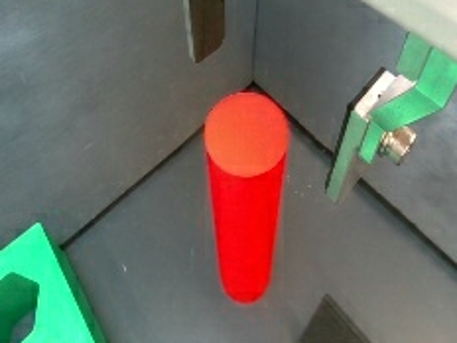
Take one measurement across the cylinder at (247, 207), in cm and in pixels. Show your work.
True span ≈ 15.0 cm
Endpoints: (247, 93), (247, 302)
Span in pixels = 302 - 93 = 209 px
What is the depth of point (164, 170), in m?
0.354
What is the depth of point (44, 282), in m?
0.241
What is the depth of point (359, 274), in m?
0.298
